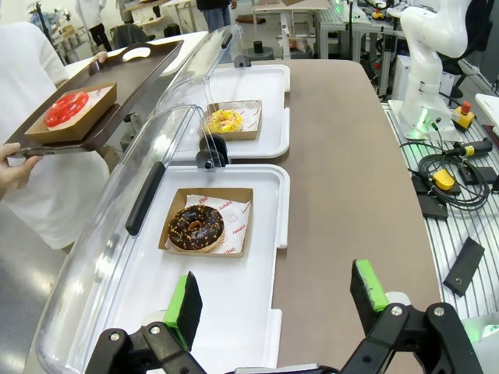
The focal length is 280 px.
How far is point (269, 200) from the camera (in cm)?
50.5
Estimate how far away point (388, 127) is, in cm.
62.6
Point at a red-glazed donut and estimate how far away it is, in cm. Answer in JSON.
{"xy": [68, 105], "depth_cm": 37.2}
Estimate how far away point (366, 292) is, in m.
0.104
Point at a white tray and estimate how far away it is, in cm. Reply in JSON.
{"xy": [238, 334], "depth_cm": 35.3}
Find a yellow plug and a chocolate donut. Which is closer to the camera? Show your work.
Yellow plug: at (442, 178), depth ≈ 63.3 cm
Chocolate donut: at (196, 226), depth ≈ 45.2 cm
Compare the depths: 45.2 < 63.3
Closer to the camera: chocolate donut
